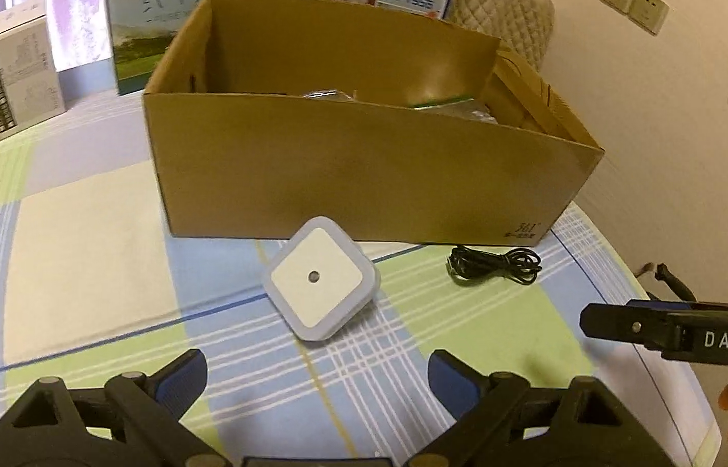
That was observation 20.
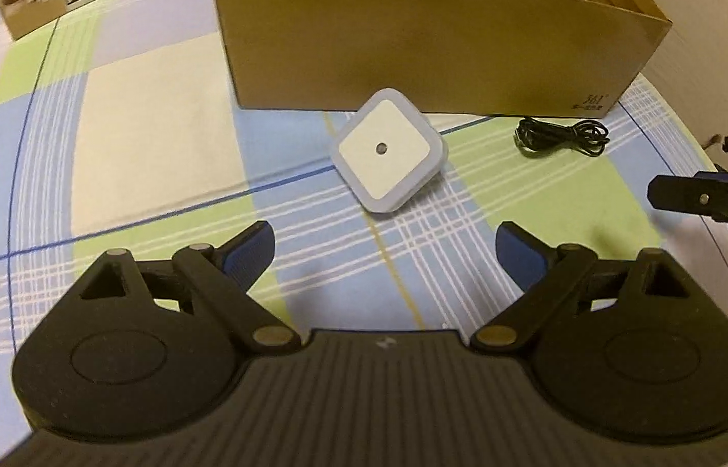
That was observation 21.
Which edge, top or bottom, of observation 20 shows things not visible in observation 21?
top

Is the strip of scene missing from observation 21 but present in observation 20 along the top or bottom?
top

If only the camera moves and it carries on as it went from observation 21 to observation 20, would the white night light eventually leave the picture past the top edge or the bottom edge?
the bottom edge

